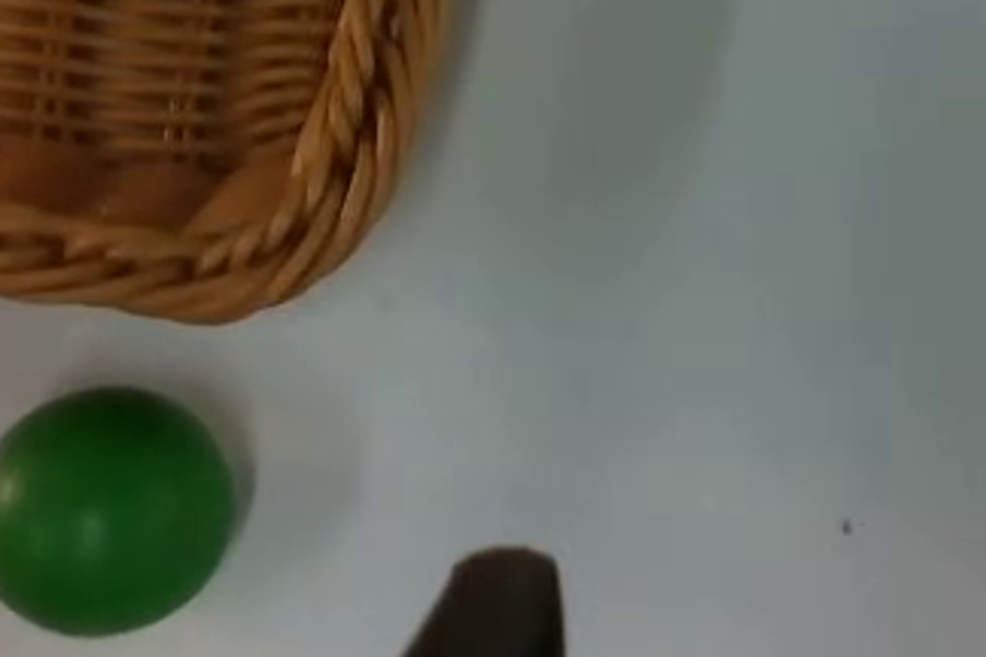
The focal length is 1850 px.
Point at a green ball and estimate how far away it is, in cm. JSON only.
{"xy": [104, 503], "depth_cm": 32.0}
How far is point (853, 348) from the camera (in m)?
0.353
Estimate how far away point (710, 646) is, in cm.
34.1
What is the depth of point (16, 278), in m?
0.302
